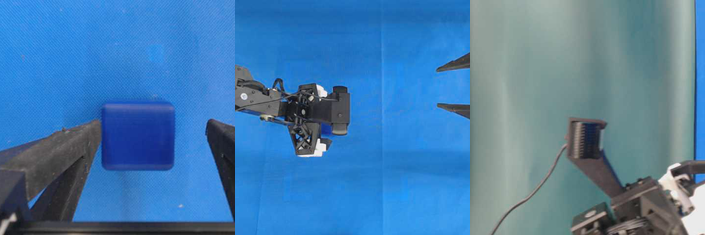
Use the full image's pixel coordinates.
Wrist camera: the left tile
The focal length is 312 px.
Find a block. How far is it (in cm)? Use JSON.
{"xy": [138, 135], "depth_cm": 16.5}
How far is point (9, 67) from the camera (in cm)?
19.8
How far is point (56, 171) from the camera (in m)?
0.111
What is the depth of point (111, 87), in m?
0.201
